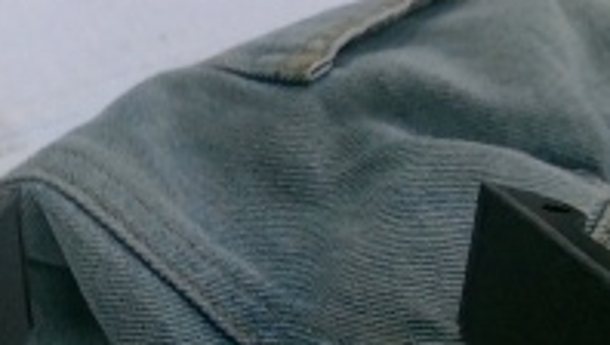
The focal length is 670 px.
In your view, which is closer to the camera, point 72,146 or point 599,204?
point 599,204

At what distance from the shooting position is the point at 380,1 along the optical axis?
0.541 ft

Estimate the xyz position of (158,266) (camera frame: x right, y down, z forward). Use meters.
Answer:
(-0.026, 0.017, 0.114)

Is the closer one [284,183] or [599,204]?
[599,204]

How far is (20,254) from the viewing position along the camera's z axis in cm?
9.2

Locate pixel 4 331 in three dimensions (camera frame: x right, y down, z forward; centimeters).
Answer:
(-4.1, 2.2, 8.5)

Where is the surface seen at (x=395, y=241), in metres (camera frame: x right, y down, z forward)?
(0.015, 0.012, 0.117)

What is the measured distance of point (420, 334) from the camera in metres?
0.103

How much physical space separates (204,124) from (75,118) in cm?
6.4

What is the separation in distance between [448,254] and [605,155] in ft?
0.159

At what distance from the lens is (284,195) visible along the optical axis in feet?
0.417

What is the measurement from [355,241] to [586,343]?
47 mm

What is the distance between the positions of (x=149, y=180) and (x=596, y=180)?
3.21 inches

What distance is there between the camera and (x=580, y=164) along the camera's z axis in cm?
13.5

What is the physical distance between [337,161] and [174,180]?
0.031 metres

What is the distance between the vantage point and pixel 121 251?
4.51 inches

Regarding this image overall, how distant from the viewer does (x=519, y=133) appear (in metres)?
0.134

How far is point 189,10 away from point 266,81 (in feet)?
0.380

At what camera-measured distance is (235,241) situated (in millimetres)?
121

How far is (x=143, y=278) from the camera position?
0.113 m
